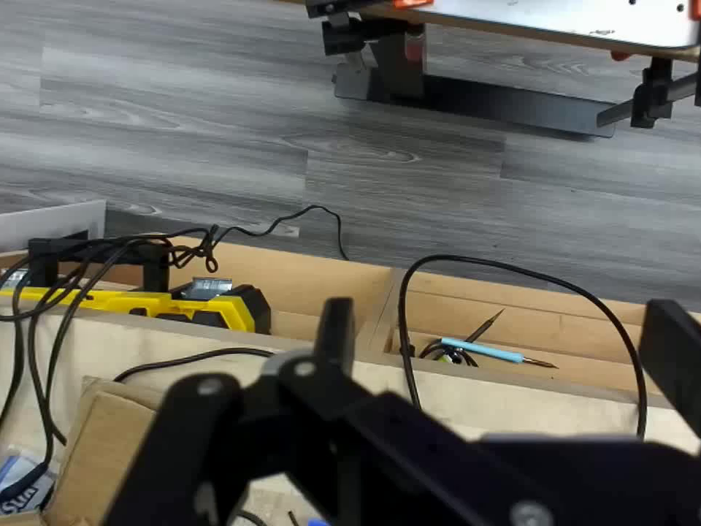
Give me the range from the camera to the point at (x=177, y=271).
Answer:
34.7 inches
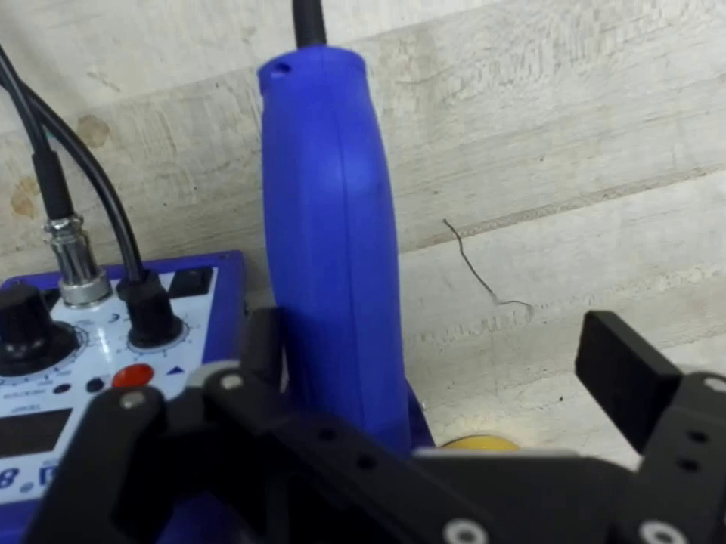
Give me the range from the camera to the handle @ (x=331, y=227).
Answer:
5.5 inches
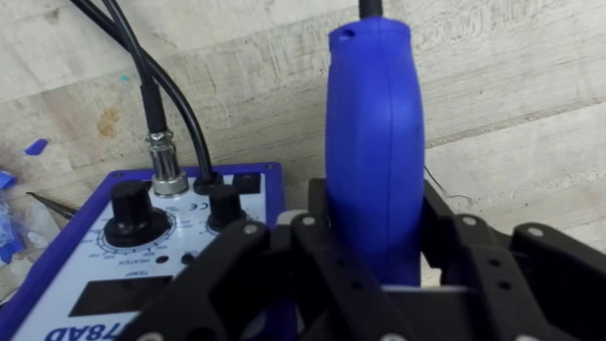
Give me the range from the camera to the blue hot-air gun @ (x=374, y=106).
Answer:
4.9 inches
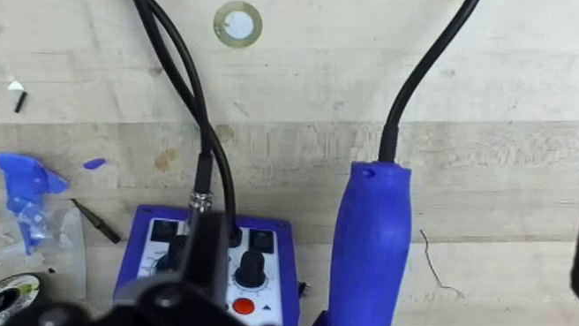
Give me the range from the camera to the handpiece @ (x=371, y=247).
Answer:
12.9 inches
